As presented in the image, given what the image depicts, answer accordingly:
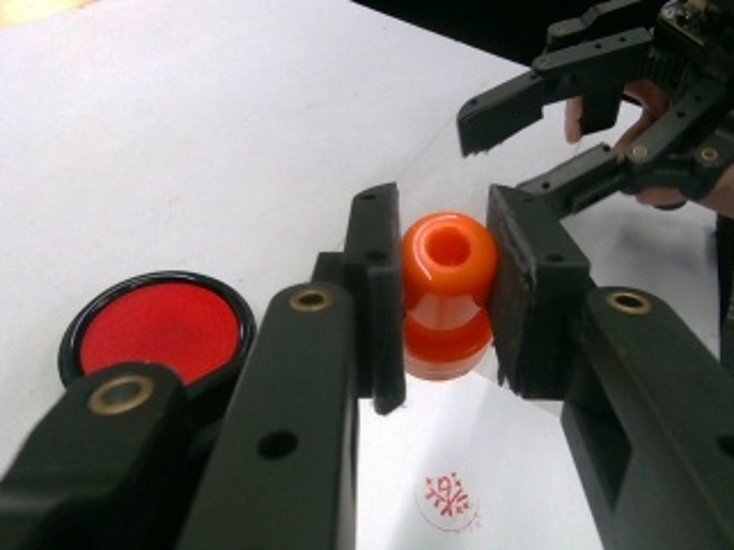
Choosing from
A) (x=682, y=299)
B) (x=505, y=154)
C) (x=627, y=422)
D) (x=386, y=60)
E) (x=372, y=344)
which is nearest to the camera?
(x=627, y=422)

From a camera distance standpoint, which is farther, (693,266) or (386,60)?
(386,60)

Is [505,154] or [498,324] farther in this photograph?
[505,154]

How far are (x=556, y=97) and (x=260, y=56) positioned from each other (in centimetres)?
25.6

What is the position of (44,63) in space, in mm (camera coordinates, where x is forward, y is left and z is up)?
(336, 206, 137)

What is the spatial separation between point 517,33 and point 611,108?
0.354m

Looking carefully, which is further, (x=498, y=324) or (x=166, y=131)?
(x=166, y=131)

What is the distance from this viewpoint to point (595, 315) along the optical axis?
0.232ft

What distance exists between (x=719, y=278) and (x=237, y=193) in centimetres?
28.8

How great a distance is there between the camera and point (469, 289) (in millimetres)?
96

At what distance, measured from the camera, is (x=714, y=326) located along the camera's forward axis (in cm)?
25.5

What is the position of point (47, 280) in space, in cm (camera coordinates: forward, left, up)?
(22.2, 13.5, -0.2)

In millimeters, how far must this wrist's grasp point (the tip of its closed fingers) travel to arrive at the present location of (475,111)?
117

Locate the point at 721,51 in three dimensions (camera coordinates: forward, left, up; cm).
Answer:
(17.3, -13.2, 8.3)

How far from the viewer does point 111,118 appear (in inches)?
12.10

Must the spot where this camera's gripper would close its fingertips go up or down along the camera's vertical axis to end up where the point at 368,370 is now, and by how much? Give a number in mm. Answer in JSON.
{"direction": "down", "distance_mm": 21}

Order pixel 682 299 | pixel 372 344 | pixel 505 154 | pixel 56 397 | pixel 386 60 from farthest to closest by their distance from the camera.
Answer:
pixel 386 60 → pixel 505 154 → pixel 682 299 → pixel 56 397 → pixel 372 344

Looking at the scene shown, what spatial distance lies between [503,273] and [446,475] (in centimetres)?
11.8

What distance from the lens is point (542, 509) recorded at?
0.179m

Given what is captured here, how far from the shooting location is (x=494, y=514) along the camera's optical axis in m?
0.176

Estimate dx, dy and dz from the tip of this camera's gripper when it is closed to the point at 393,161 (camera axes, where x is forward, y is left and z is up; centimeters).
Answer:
(21.1, -0.4, 6.8)

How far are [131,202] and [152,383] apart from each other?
0.224 metres

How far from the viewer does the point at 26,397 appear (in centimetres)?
18.7

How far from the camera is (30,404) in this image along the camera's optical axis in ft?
0.608

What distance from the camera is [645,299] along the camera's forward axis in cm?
7.3

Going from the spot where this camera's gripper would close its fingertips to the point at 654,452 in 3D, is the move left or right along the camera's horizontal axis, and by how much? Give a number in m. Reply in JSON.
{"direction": "right", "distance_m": 0.018}

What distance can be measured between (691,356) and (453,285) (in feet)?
0.143
